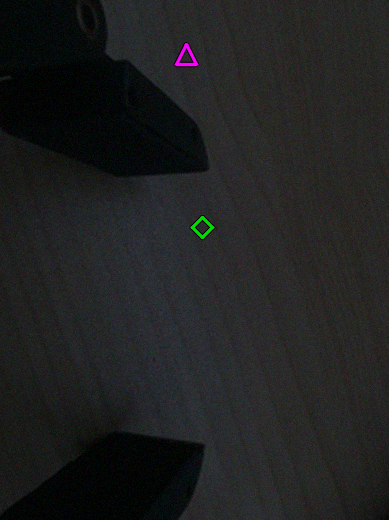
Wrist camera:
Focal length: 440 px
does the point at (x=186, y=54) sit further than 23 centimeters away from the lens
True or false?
false
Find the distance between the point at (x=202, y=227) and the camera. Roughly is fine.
The camera sees the point at (x=202, y=227) at a depth of 12 centimeters.
